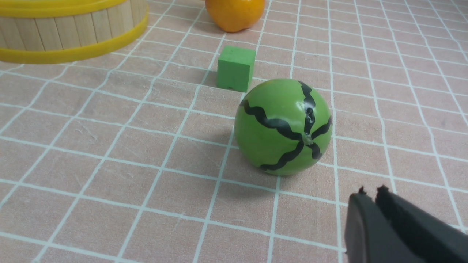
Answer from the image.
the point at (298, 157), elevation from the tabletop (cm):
4.2
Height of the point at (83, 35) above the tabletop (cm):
2.8
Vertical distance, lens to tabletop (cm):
21.0
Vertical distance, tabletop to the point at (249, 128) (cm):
5.2
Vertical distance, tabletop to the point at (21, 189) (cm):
0.0
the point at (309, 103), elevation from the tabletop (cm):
7.1
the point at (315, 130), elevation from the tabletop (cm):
5.9
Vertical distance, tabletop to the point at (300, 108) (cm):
7.0
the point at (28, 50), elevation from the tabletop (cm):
2.0
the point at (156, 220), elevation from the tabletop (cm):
0.0
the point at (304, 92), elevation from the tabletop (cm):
7.4
